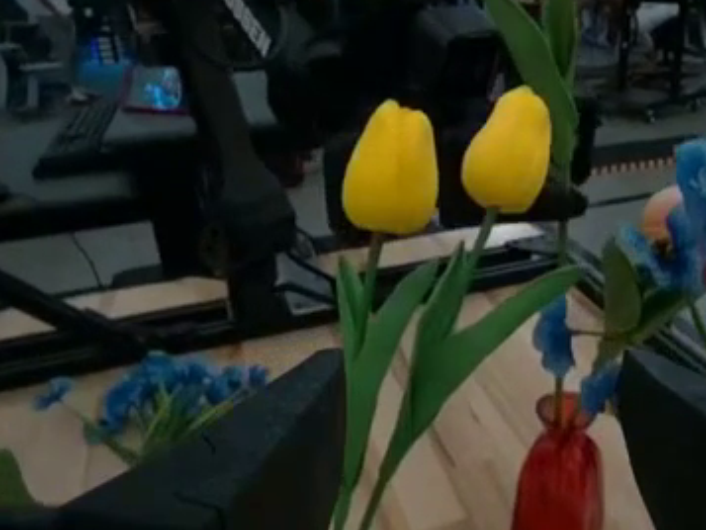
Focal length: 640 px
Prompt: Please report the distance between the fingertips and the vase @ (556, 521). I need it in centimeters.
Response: 33.4 cm, roughly.

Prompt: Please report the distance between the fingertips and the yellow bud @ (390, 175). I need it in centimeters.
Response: 12.0 cm, roughly.

